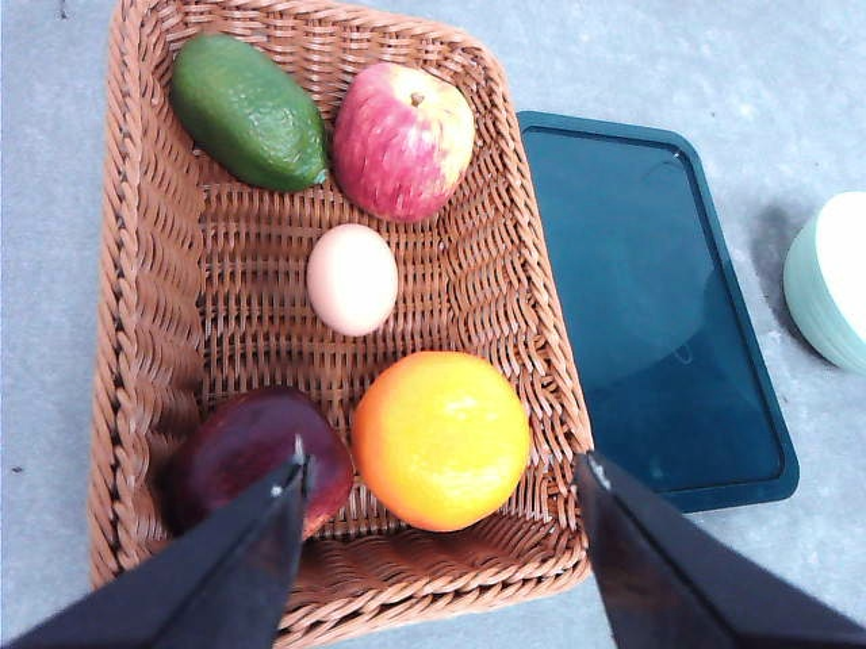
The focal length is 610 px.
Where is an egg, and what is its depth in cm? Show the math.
Pixel: (353, 277)
Opposite edges: (353, 223), (353, 335)
Size in pixels = 335 − 223 = 112 px
Physical size ≈ 5.6 cm
Distance = focal length × physical size / size in pixels = 610 × 5.6 / 112 = 30.5 cm
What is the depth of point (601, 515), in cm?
11.0
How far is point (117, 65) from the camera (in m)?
0.27
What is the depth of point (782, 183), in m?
0.51
